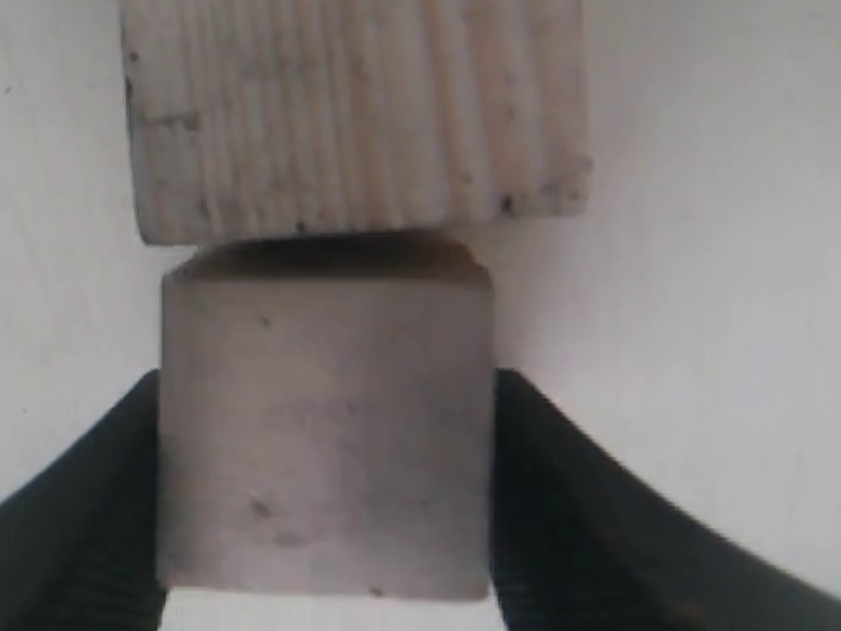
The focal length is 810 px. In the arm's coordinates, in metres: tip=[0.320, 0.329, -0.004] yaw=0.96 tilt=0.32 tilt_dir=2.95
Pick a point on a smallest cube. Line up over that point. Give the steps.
Smallest cube: pixel (325, 424)
Going straight down, the gripper lands at: (326, 419)
Error right in the image ≈ 0.003 m
Error up in the image ≈ 0.010 m
Image right, in the arm's axes = (cos(yaw), sin(yaw)) = (cos(0.96), sin(0.96)) = (0.574, 0.819)
Image up, in the arm's axes = (-sin(yaw), cos(yaw)) = (-0.819, 0.574)
Move = error right × image right + error up × image up = 0.003 × (0.574, 0.819) + 0.010 × (-0.819, 0.574) = (-0.006, 0.008) m
Target = tip + move = (0.320, 0.329) + (-0.006, 0.008) = (0.314, 0.337) m
Distance to move = √((-0.006)² + 0.008²) = 0.010 m
Already lined up (within 0.02 m)? 0.010 < 0.02, so yes
